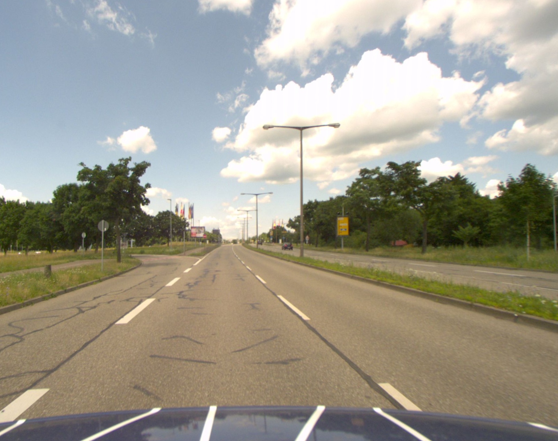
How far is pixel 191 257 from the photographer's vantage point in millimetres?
35078

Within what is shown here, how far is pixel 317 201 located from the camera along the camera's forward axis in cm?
6700

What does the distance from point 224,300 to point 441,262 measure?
23.6m

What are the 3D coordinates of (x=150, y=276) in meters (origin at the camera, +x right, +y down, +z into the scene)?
(-7.19, 3.07, 16.53)

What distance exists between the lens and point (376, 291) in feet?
35.9

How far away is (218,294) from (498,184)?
51028 mm

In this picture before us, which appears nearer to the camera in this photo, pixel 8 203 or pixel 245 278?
pixel 245 278

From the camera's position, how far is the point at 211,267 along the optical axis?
21704 millimetres

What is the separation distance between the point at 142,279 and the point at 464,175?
81.1m

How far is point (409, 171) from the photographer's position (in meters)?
33.0

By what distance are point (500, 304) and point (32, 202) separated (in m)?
79.0

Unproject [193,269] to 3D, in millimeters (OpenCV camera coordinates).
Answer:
(-5699, 3196, 19979)

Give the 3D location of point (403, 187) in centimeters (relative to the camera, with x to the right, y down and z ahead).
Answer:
(1082, -288, 3250)

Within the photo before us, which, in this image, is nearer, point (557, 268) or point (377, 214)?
point (557, 268)

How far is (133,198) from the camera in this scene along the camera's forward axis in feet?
77.6

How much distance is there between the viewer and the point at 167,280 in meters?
14.1

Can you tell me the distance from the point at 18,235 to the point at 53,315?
232 feet

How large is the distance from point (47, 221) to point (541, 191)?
55.6 metres

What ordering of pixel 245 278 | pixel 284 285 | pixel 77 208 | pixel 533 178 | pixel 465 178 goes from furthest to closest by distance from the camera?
1. pixel 465 178
2. pixel 77 208
3. pixel 533 178
4. pixel 245 278
5. pixel 284 285

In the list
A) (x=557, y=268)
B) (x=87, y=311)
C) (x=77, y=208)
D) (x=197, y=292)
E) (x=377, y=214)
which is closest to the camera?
(x=87, y=311)

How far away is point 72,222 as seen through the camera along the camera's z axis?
37339 millimetres

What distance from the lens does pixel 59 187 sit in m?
46.7

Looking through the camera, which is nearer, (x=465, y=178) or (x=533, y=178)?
(x=533, y=178)
